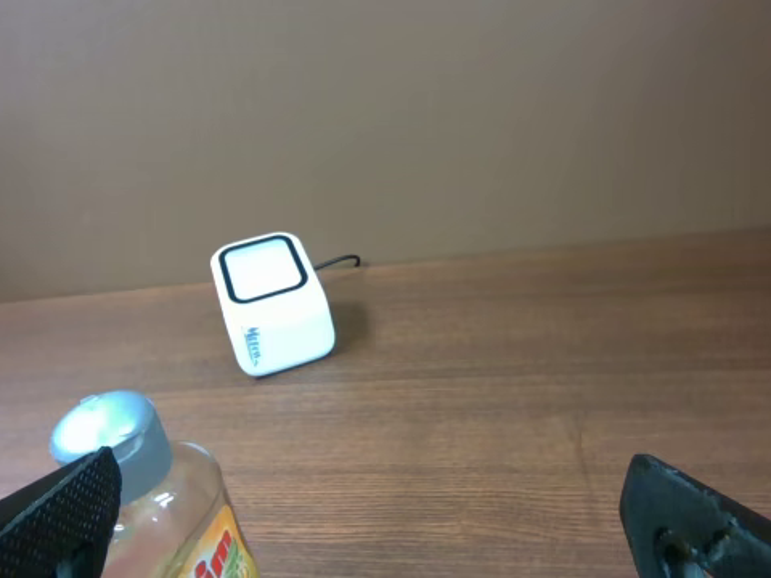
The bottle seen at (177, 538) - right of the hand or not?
no

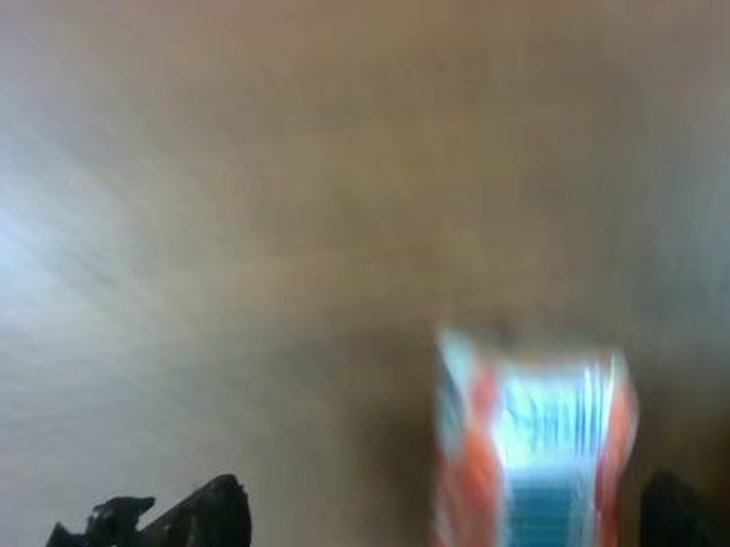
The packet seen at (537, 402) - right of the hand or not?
yes

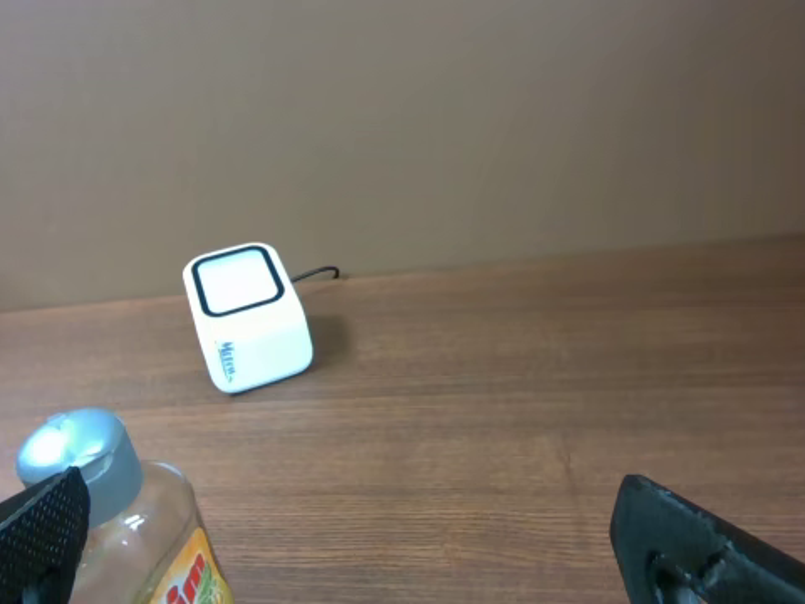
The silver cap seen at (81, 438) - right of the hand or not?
no

